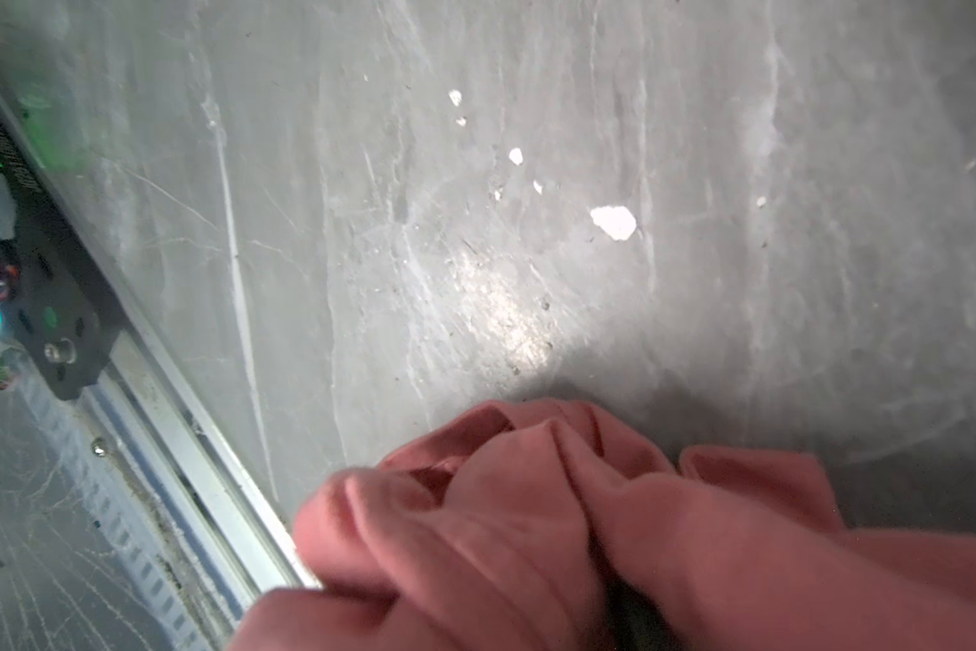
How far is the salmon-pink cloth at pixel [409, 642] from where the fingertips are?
3.8 cm
